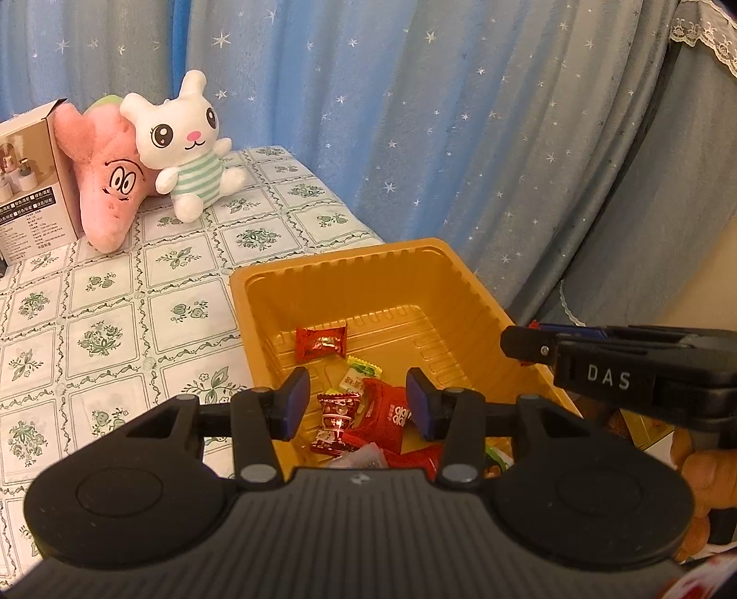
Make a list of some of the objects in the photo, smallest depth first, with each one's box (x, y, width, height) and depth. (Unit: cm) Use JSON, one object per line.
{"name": "red candy packet", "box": [384, 445, 59, 36], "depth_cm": 22.3}
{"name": "red candy packet", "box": [343, 378, 67, 76], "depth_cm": 24.5}
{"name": "red candy packet", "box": [310, 393, 51, 64], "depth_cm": 24.8}
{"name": "yellow candy packet", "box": [339, 356, 43, 38], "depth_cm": 28.5}
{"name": "red candy packet", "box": [295, 326, 52, 38], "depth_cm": 29.3}
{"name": "white rabbit plush toy", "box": [120, 70, 127, 153], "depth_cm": 33.7}
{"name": "pink starfish plush toy", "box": [53, 96, 105, 157], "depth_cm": 33.8}
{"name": "yellow plastic basket", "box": [230, 239, 348, 237], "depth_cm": 35.9}
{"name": "blue star curtain", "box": [0, 0, 675, 320], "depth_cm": 78.4}

